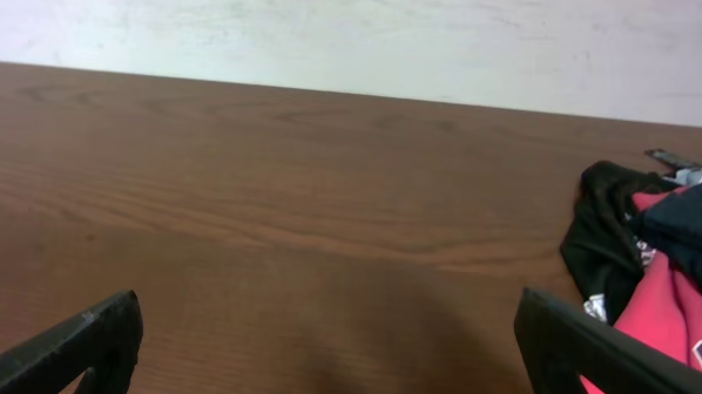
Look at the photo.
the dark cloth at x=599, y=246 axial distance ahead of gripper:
21.0 cm.
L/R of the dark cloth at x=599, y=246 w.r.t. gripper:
Right.
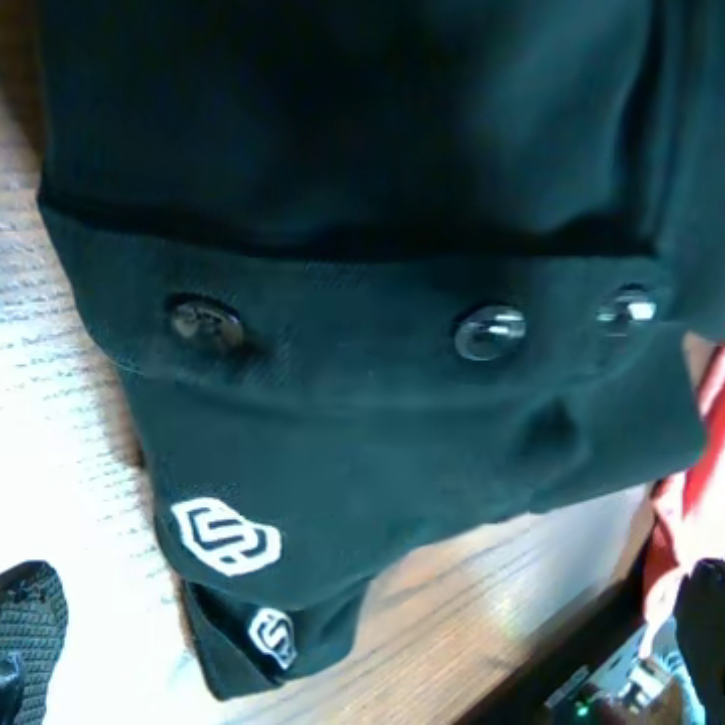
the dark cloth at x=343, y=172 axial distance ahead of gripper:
3.1 cm.
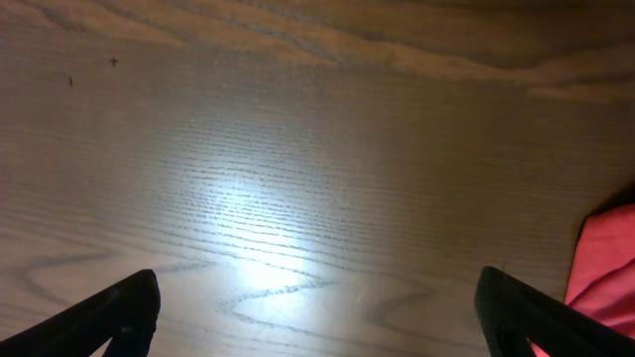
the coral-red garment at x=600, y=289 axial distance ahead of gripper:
13.7 cm.
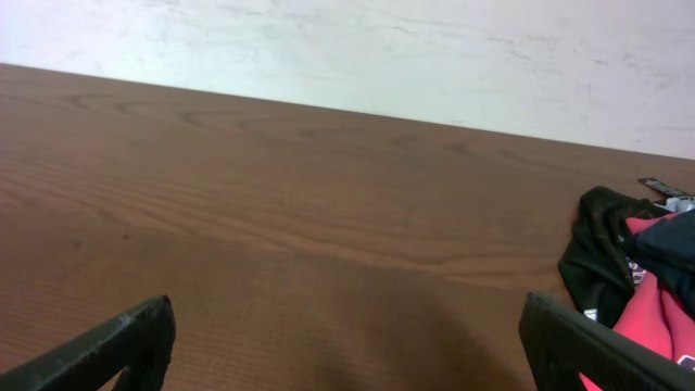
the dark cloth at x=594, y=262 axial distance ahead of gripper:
21.3 cm.
